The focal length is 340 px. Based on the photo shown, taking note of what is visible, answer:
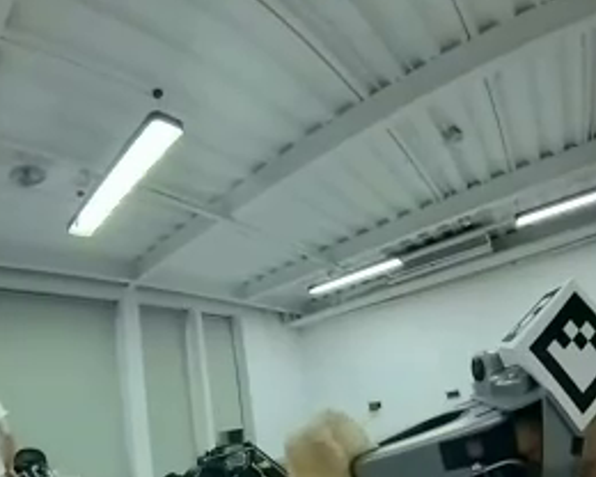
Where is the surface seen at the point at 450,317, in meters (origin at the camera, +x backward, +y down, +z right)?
(-4.574, 0.938, 2.040)

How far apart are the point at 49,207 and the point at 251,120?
162.1 cm

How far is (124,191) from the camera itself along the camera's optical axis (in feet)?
6.249

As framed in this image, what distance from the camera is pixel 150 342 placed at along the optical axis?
3.470 metres

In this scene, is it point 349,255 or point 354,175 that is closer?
point 354,175

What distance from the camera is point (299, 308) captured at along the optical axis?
5524 millimetres

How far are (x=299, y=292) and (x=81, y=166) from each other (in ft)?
12.611

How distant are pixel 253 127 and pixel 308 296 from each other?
12.020 ft

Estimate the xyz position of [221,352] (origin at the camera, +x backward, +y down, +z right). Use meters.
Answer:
(-4.311, 1.484, -0.976)

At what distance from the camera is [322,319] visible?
18.060 ft

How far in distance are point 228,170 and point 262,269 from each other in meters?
1.982

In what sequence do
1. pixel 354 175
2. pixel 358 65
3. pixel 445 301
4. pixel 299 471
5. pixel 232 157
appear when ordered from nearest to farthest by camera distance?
pixel 299 471, pixel 358 65, pixel 232 157, pixel 354 175, pixel 445 301

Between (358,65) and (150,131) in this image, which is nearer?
(150,131)

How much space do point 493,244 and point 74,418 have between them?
511.1 centimetres

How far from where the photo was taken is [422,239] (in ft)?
14.338

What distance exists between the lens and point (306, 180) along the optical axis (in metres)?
2.900

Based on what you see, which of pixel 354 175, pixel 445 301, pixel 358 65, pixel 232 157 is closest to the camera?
pixel 358 65

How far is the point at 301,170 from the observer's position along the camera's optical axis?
2467mm

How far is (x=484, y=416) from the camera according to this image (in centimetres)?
19.7

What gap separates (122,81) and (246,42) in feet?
2.125

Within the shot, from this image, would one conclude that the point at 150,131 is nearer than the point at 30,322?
Yes

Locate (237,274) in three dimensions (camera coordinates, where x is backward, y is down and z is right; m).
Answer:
(-4.272, 0.426, -0.739)

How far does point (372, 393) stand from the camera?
15.573 ft
